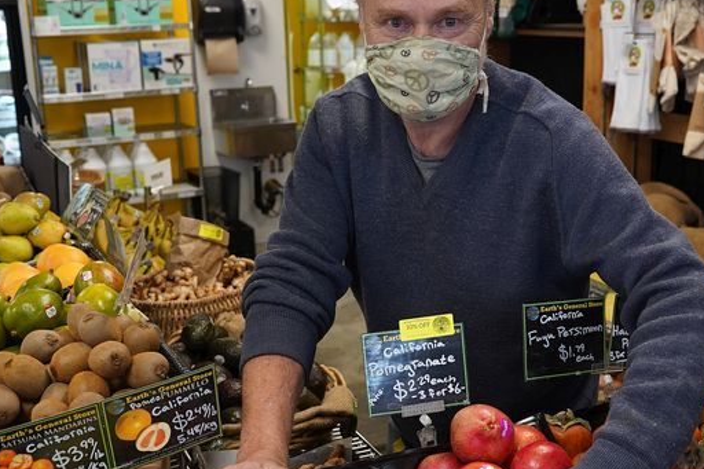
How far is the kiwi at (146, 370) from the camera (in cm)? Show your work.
Edge pixels: (128, 370), (170, 370)
Real size ≈ 7.9 cm
Apparent size = 170 − 128 = 42 px
Focal length ≈ 930 px
Depth = focal length × real size ÷ apparent size = 930 × 7.9 ÷ 42 = 174.9 cm
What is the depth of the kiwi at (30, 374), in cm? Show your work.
Edge pixels: (7, 364), (44, 391)
Real size ≈ 8.7 cm
Apparent size = √((44 − 7)² + (391 − 364)²) = 46 px
Depth = focal length × real size ÷ apparent size = 930 × 8.7 ÷ 46 = 175.9 cm
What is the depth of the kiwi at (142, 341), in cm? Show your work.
Edge pixels: (121, 339), (162, 339)
Real size ≈ 8.1 cm
Apparent size = 162 − 121 = 41 px
Depth = focal length × real size ÷ apparent size = 930 × 8.1 ÷ 41 = 183.7 cm
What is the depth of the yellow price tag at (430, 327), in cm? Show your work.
Edge pixels: (398, 332), (455, 323)
Real size ≈ 9.2 cm
Apparent size = √((455 − 398)² + (332 − 323)²) = 58 px
Depth = focal length × real size ÷ apparent size = 930 × 9.2 ÷ 58 = 147.5 cm
